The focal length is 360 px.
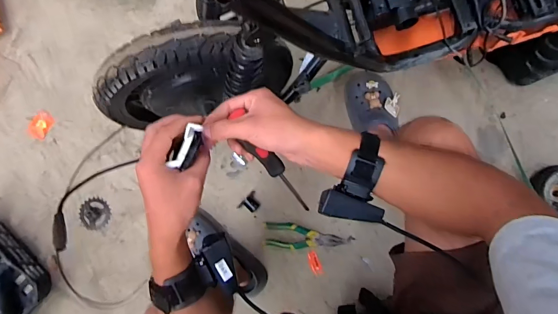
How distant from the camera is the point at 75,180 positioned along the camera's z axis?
952mm

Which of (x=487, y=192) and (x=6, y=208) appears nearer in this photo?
(x=487, y=192)

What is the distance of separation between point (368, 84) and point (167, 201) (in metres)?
0.618

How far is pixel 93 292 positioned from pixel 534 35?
1.168 metres

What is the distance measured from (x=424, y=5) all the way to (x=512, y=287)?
53.3 centimetres

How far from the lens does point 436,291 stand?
47.8 centimetres

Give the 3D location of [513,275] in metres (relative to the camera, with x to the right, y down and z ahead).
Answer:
(0.199, 0.100, 0.308)

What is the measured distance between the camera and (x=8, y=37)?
3.364ft

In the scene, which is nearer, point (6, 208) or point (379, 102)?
point (379, 102)

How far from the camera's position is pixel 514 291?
302 millimetres

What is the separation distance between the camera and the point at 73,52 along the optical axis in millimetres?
1025

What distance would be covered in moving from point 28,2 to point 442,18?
108.5 centimetres

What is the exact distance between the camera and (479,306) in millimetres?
424

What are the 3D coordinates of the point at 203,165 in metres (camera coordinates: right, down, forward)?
(-0.086, 0.009, 0.414)

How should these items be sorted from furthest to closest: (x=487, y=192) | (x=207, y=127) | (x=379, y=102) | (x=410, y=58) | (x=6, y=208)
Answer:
(x=6, y=208), (x=379, y=102), (x=410, y=58), (x=207, y=127), (x=487, y=192)

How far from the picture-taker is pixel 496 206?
0.355m

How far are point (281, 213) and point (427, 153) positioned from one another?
1.889ft

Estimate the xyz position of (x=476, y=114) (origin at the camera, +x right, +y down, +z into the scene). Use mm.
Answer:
(490, -106, 899)

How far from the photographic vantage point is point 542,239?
12.44 inches

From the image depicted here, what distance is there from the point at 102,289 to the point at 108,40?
0.681 m

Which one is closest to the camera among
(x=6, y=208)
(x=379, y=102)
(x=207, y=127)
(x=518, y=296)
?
(x=518, y=296)

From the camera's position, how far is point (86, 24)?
1021mm

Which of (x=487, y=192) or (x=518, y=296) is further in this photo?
(x=487, y=192)
